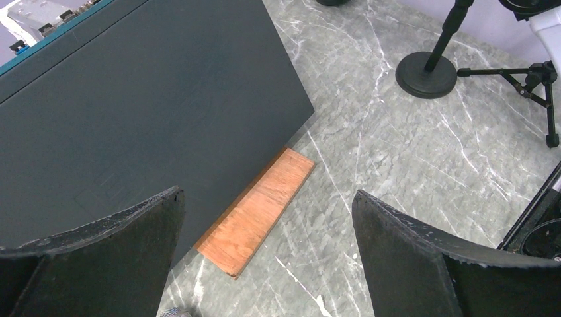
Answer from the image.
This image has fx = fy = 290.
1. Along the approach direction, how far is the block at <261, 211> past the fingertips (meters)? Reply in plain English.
The forward distance from the fingertips along the gripper's pointing direction to the block at <261, 211> is 0.140 meters.
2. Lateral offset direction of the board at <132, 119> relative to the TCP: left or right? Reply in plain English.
The side of the gripper that the board at <132, 119> is on is the left.
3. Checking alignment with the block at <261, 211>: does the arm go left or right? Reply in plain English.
To center on the block at <261, 211>, the arm must translate left.
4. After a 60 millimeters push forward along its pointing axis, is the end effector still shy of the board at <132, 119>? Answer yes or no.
Yes.
